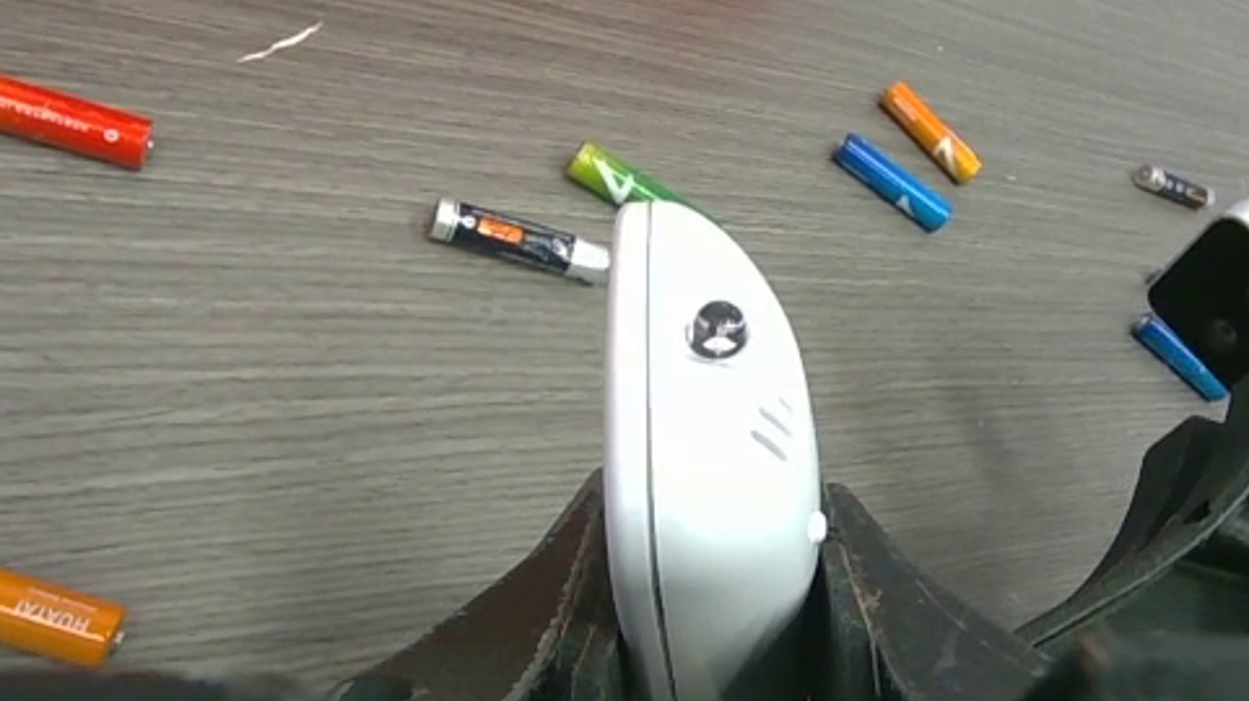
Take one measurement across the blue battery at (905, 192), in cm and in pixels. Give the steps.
Physical span ≈ 4.3 cm
Endpoints: (842, 145), (946, 223)
Apparent span = √((946 − 842)² + (223 − 145)²) = 130 px
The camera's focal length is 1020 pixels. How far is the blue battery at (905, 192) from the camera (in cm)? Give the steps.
Depth = focal length × physical span / apparent span = 1020 × 4.3 / 130 = 33.7 cm
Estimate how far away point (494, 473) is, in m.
0.215
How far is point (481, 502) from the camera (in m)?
0.210
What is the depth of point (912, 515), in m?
0.273
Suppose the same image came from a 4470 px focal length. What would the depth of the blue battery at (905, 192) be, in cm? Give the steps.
Depth = focal length × physical span / apparent span = 4470 × 4.3 / 130 = 147.9 cm
